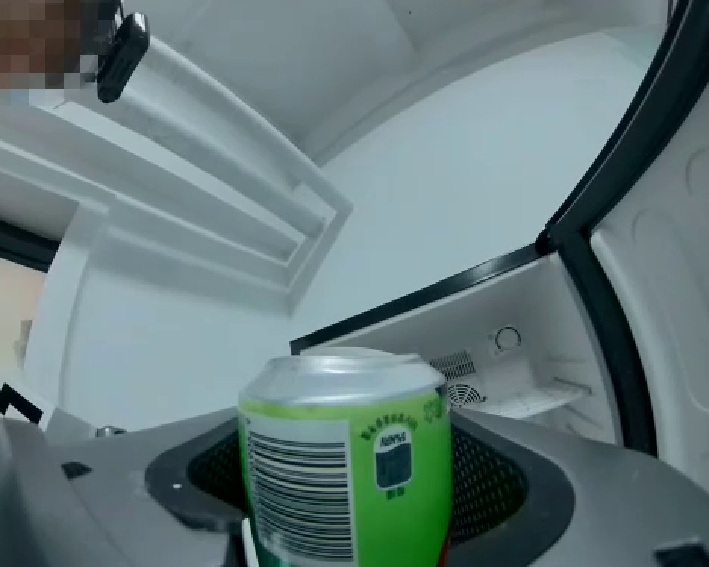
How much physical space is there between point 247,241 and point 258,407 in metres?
1.258

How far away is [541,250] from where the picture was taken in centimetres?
21.1

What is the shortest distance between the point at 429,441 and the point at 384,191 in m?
1.087

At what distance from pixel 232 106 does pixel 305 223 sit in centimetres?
64.9

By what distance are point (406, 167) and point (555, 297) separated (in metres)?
0.959

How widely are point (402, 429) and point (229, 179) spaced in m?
1.070

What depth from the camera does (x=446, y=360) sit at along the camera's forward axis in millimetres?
420

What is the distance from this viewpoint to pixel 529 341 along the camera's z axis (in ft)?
1.137

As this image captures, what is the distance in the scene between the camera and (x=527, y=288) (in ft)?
0.860

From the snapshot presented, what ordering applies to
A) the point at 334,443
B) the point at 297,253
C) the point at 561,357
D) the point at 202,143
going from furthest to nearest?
1. the point at 297,253
2. the point at 202,143
3. the point at 561,357
4. the point at 334,443

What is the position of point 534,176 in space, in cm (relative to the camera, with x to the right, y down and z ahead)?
(63.5, -38.8, 65.8)

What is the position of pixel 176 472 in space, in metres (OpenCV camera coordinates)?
(-0.052, 0.054, 0.044)

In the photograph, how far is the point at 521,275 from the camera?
22.7cm

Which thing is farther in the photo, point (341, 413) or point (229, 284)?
point (229, 284)

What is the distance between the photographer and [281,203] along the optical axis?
41.17 inches

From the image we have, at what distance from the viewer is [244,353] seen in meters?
0.920

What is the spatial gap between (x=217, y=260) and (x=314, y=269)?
1.568ft

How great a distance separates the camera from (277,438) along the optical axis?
64 millimetres

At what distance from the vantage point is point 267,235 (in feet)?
3.975

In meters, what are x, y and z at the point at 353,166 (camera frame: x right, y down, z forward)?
(-0.003, -0.675, 1.242)

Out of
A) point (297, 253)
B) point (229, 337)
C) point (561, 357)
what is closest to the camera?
point (561, 357)

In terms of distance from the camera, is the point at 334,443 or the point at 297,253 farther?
the point at 297,253

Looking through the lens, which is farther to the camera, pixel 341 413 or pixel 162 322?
pixel 162 322
